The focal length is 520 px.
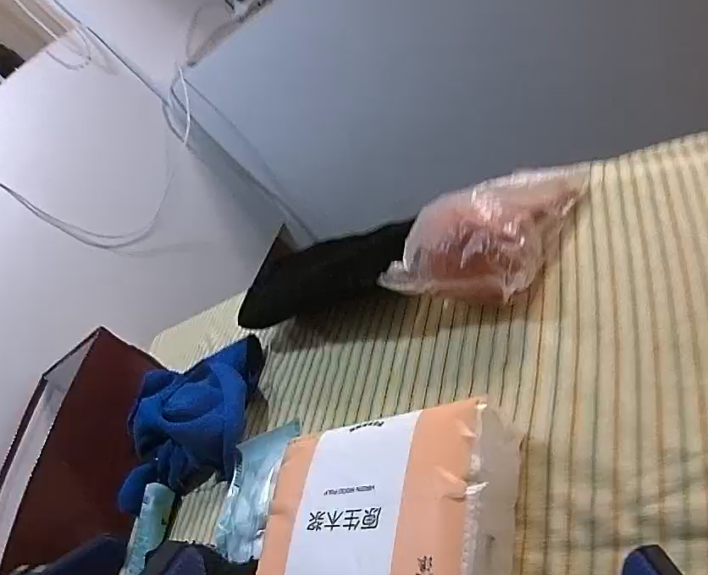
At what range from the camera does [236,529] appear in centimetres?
27.6

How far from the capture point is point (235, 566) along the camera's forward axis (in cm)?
22.1

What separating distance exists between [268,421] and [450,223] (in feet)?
0.60

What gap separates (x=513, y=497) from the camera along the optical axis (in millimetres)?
184

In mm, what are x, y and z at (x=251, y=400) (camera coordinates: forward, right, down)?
(376, -76, 81)

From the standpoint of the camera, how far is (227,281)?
31.73 inches

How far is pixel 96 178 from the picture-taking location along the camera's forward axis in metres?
0.66

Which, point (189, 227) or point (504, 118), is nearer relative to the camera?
point (504, 118)

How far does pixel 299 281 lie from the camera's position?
0.35m

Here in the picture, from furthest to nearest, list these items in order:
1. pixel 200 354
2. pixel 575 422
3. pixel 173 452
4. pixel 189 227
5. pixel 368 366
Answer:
pixel 189 227
pixel 200 354
pixel 173 452
pixel 368 366
pixel 575 422

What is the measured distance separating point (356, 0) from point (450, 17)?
0.12m

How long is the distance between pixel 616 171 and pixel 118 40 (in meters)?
0.77

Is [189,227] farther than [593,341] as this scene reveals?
Yes

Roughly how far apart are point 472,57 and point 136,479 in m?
0.60

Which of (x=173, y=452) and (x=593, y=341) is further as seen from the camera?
(x=173, y=452)

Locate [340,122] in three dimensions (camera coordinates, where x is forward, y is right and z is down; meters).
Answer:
(0.752, -0.023, -0.246)

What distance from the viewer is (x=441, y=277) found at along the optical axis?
0.26m

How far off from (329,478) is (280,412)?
0.456 ft

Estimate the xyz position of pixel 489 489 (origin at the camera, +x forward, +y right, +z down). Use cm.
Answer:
(17.1, 4.8, 7.1)

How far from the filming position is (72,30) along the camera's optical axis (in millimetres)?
665

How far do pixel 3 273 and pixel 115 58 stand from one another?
0.39 meters

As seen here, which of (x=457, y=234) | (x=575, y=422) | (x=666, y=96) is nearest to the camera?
(x=575, y=422)

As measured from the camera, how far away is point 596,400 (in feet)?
0.66
